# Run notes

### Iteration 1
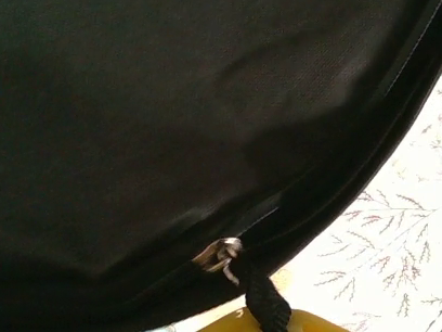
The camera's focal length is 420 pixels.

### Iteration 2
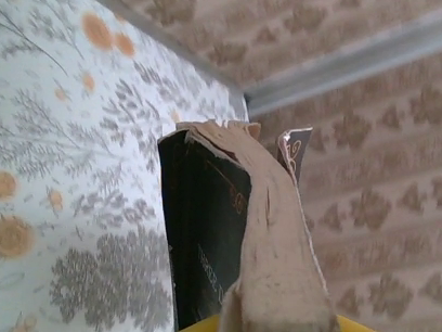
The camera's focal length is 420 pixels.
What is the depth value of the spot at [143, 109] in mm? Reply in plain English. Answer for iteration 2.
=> 498mm.
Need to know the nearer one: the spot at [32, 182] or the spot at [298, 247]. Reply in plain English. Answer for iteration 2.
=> The spot at [298, 247].
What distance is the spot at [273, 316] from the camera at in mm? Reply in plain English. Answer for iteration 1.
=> I'd say 82mm.
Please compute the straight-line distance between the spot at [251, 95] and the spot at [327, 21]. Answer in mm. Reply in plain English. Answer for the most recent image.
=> About 221mm apart.
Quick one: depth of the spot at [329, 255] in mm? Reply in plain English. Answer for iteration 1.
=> About 274mm from the camera.
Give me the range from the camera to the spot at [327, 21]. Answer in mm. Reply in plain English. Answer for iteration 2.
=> It's about 632mm away.
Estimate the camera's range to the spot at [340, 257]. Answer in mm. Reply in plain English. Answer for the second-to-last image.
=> About 276mm.
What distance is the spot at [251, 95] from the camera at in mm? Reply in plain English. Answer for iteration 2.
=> About 808mm.
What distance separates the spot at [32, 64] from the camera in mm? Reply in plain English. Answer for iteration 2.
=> 382mm or so.
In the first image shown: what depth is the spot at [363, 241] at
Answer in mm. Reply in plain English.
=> Close to 281mm.
